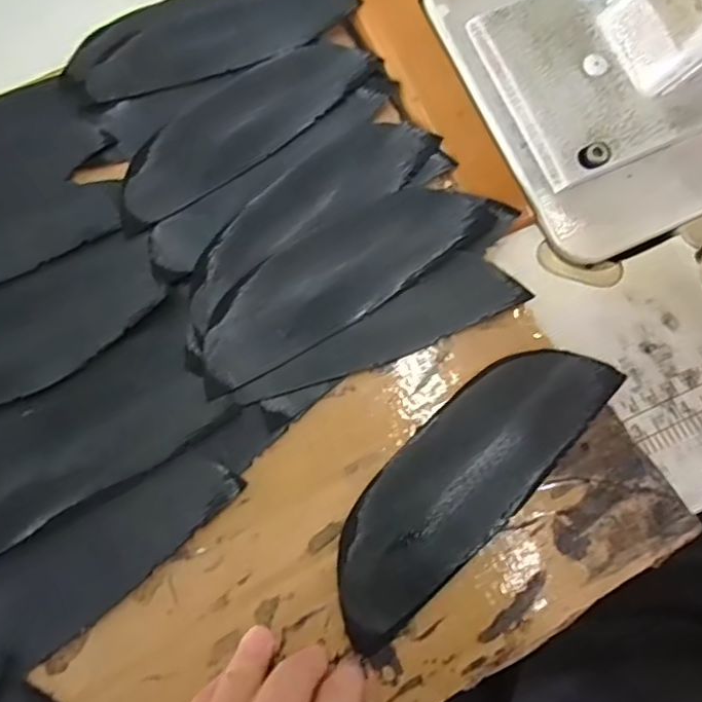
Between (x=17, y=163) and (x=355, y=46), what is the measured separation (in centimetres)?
18.3

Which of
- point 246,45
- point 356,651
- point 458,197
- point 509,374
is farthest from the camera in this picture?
point 246,45

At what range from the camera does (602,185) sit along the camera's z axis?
29.7cm

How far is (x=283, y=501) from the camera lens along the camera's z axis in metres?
0.254

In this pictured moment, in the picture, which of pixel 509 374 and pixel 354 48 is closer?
pixel 509 374

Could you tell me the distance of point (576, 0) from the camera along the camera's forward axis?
30.8 cm

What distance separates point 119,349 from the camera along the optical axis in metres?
0.271

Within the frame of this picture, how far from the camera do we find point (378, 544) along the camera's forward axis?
0.799ft

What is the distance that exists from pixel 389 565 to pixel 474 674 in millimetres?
53

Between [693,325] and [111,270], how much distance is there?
274 mm

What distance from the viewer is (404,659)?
0.239 meters

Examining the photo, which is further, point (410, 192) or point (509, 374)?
point (410, 192)

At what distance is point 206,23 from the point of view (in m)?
0.327

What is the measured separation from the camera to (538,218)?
300 mm

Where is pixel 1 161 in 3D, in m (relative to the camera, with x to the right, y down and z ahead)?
(-0.175, -0.095, 0.303)

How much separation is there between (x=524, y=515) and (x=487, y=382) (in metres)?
0.057

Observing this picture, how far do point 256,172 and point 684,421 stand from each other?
0.763ft

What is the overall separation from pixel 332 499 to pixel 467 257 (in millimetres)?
127

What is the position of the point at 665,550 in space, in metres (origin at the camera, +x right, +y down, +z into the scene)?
(0.129, 0.082, 0.250)

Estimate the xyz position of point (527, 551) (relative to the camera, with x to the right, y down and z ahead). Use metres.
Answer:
(0.072, 0.081, 0.248)

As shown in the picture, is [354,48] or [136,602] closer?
[136,602]

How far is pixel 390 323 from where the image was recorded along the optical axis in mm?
278

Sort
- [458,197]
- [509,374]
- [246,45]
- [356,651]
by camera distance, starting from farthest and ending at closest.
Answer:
[246,45] → [458,197] → [509,374] → [356,651]
